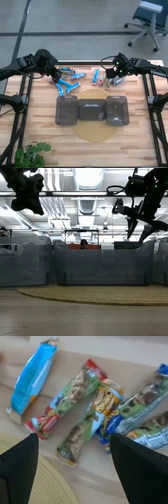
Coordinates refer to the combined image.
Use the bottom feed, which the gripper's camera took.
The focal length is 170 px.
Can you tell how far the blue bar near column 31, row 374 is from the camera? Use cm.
Close to 24.6 centimeters.
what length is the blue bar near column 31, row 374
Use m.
Somewhere around 0.139 meters.
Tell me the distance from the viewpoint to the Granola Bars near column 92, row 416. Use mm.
It's about 221 millimeters away.
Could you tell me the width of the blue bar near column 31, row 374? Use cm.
About 3.7 centimeters across.
